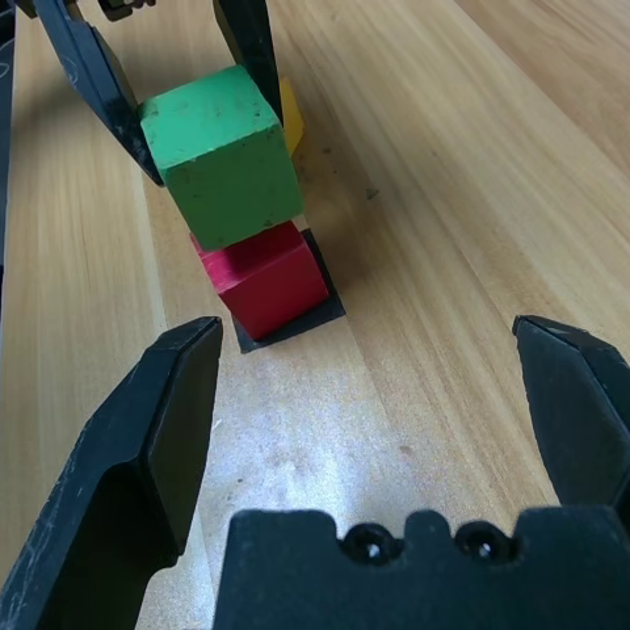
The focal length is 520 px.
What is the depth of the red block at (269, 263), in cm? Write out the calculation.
True size ≈ 4.0 cm
Edge pixels: (217, 290), (307, 245)
Size in pixels = sqrt((307 - 217)^2 + (290 - 245)^2) = 101 px
Distance = focal length * true size / size in pixels = 520 * 4.0 / 101 = 20.6 cm
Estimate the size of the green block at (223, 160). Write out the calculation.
True size ≈ 5.7 cm
Edge pixels: (193, 83), (253, 234)
Size in pixels = sqrt((253 - 193)^2 + (234 - 83)^2) = 162 px
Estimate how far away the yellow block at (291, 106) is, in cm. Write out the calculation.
True size ≈ 3.5 cm
Edge pixels: (289, 81), (296, 147)
Size in pixels = sqrt((296 - 289)^2 + (147 - 81)^2) = 66 px
Distance = focal length * true size / size in pixels = 520 * 3.5 / 66 = 27.6 cm
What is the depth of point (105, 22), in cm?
42.6
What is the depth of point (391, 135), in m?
0.28
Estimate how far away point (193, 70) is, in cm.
36.0
